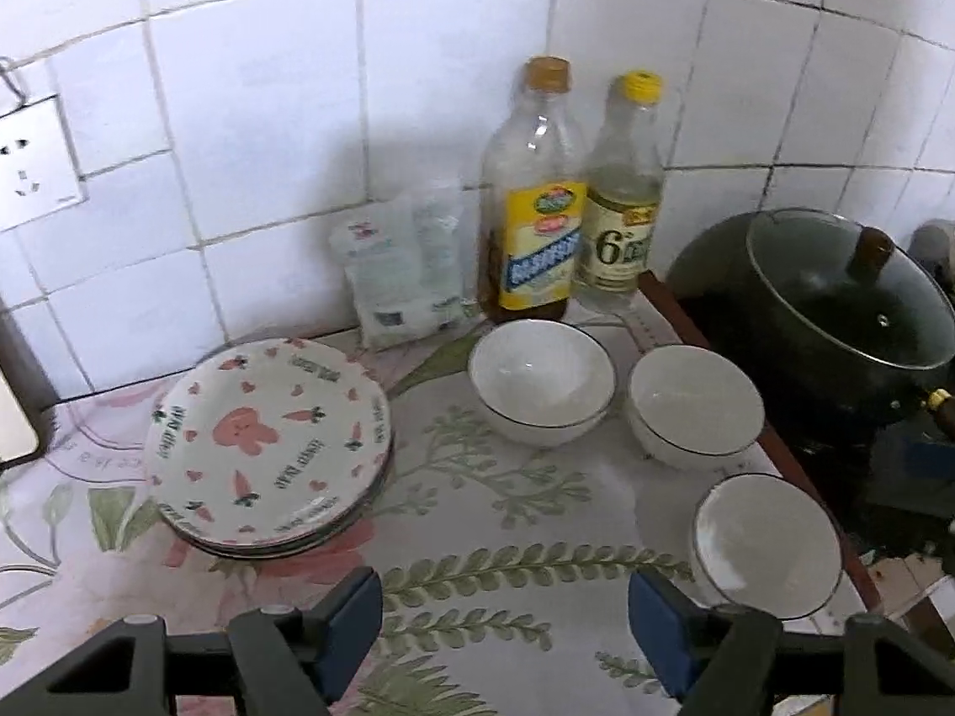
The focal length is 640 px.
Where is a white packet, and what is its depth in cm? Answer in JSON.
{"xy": [396, 249], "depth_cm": 50.6}
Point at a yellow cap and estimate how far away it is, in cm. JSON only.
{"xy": [644, 86], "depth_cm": 44.9}
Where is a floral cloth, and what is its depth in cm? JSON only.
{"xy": [503, 553], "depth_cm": 45.7}
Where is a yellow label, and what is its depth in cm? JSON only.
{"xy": [541, 237], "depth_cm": 51.7}
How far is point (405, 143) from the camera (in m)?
0.467
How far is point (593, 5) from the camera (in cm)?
41.5
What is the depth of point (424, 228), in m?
0.510
